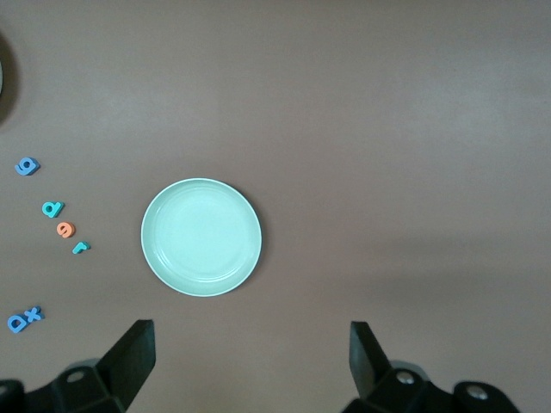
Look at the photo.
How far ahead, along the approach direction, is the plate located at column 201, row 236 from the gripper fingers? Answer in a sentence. Projected onto the approach axis, the distance from the fingertips to the plate located at column 201, row 236 comes to 400 mm.
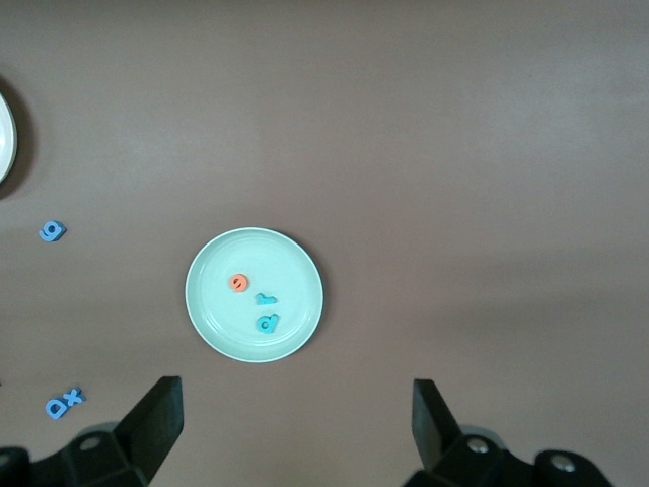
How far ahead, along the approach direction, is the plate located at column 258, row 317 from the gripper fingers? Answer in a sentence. Projected onto the approach axis, the distance from the fingertips to the plate located at column 258, row 317 comes to 413 mm.
